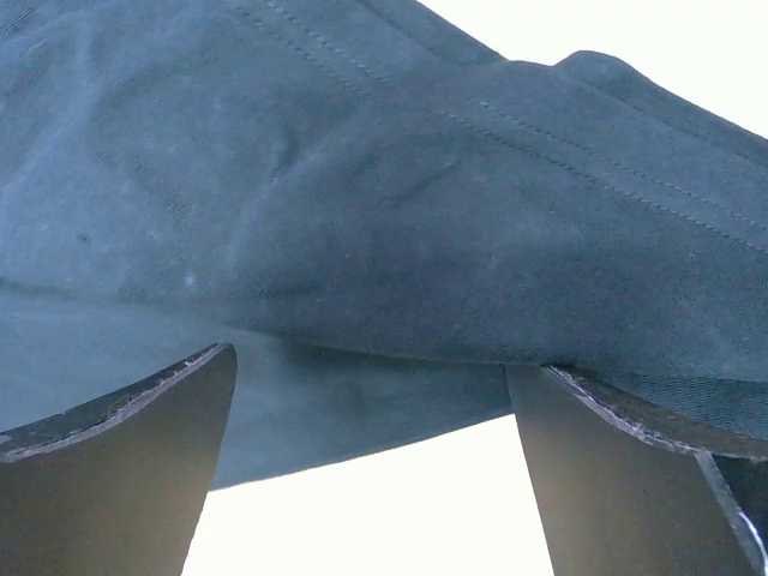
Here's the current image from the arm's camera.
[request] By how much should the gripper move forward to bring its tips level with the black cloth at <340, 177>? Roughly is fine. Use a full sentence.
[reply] Moving straight along its axis, the tool tip reaches the level of the black cloth at <340, 177> after 1 inch.
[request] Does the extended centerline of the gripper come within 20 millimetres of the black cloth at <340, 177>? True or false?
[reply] False.
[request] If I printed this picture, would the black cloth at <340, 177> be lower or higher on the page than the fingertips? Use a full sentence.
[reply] The black cloth at <340, 177> is higher in the picture.
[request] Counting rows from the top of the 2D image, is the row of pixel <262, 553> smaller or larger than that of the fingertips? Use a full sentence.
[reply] The row number is larger for pixel <262, 553>.
